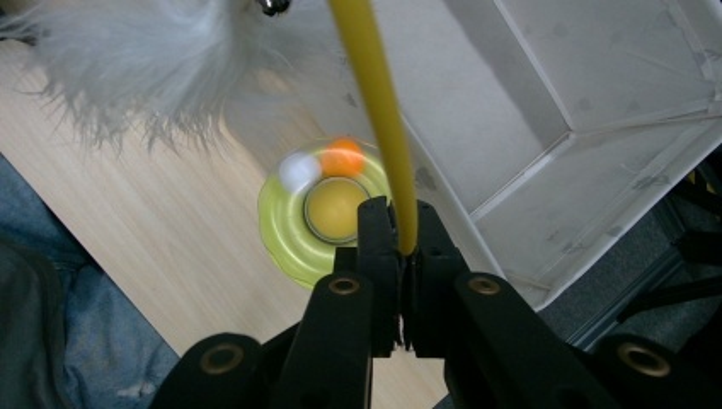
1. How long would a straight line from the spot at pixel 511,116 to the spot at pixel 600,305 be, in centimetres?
109 centimetres
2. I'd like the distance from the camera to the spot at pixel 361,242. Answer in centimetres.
9 centimetres
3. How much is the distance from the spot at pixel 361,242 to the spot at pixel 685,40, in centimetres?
40 centimetres
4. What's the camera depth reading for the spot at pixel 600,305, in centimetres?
124 centimetres
